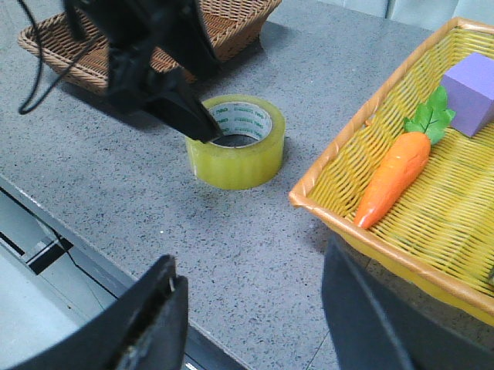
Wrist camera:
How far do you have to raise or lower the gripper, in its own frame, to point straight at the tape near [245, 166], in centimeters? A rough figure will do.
down by 6 cm
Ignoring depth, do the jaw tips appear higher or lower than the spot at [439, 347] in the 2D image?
higher
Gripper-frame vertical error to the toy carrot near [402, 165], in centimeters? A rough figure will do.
down by 5 cm
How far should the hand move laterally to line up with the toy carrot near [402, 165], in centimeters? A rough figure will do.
right by 15 cm
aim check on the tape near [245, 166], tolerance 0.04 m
no
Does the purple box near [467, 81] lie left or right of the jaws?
right
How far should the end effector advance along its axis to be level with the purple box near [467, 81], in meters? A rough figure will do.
0.33 m
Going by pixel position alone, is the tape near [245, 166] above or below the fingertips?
above
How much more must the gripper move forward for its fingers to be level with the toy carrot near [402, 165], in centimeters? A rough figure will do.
26 cm
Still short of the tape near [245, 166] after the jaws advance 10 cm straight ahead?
yes
